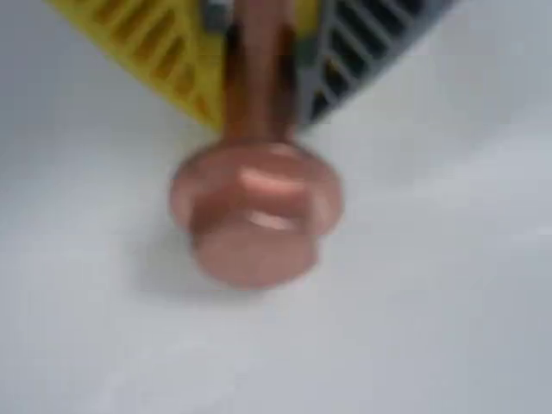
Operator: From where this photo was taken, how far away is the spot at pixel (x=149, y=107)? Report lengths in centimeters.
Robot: 12.6
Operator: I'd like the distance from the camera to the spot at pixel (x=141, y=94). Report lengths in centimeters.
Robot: 12.5
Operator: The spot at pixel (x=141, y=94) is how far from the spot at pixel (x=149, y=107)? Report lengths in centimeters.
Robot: 0.5
